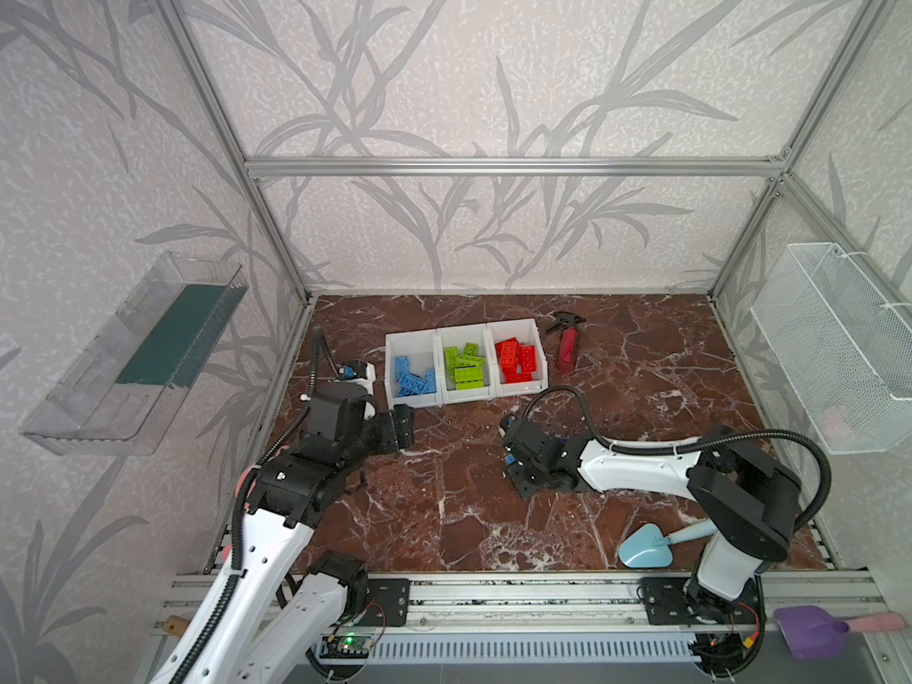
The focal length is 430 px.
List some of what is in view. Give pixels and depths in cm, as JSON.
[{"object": "aluminium front rail", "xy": [602, 614], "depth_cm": 74.3}, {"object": "red spray bottle", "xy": [568, 340], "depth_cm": 107.7}]
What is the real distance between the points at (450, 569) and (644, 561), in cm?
35.4
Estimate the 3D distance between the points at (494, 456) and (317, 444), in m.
0.47
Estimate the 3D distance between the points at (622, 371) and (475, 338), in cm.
37.0
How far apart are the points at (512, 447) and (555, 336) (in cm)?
47.9
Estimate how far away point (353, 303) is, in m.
1.22
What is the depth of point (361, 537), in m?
0.83
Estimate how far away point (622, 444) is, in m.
0.59
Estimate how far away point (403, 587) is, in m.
0.77
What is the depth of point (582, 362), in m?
1.08
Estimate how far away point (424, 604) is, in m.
0.76
